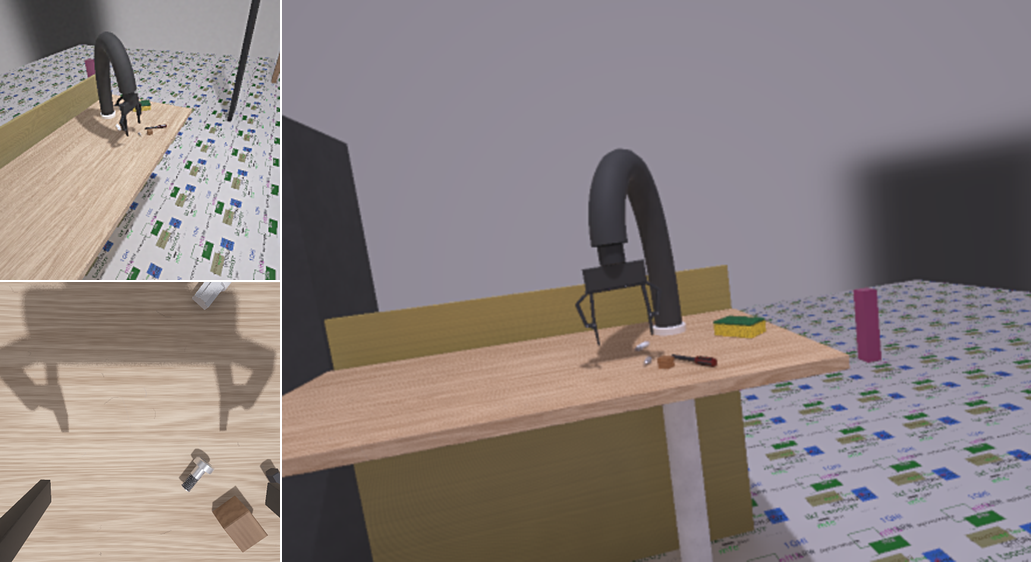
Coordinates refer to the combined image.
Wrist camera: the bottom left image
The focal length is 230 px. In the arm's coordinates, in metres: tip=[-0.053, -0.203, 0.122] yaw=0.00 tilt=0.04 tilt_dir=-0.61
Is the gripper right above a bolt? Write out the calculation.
Bolt: pixel (197, 473)
Going straight down, the gripper lands at: (146, 454)
Gap right in the picture ≈ 0.036 m
Gap up in the picture ≈ -0.010 m
Picture right, in the arm's axes = (cos(yaw), sin(yaw)) = (cos(0.00), sin(0.00)) = (1.000, 0.000)
Picture up, in the arm's axes = (-sin(yaw), cos(yaw)) = (0.000, 1.000)
Move = gap right · picture right + gap up · picture up = 0.036 · (1.000, 0.000) + (-0.010) · (0.000, 1.000) = (0.036, -0.010) m
Goal = tip + move = (-0.053, -0.203) + (0.036, -0.010) = (-0.017, -0.213) m
Length of the move = √(0.036² + (-0.010)²) = 0.037 m
Lined up (within 0.02 m)? 0.037 ≥ 0.02, so no
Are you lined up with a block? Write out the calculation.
Block: pixel (239, 523)
Going straight down, the gripper lands at: (146, 454)
Gap right in the picture ≈ 0.065 m
Gap up in the picture ≈ -0.044 m
Picture right, in the arm's axes = (cos(yaw), sin(yaw)) = (cos(0.00), sin(0.00)) = (1.000, 0.000)
Picture up, in the arm's axes = (-sin(yaw), cos(yaw)) = (0.000, 1.000)
Move = gap right · picture right + gap up · picture up = 0.065 · (1.000, 0.000) + (-0.044) · (0.000, 1.000) = (0.065, -0.044) m
Goal = tip + move = (-0.053, -0.203) + (0.065, -0.044) = (0.012, -0.247) m
Length of the move = √(0.065² + (-0.044)²) = 0.078 m
Lined up (within 0.02 m)? 0.078 ≥ 0.02, so no
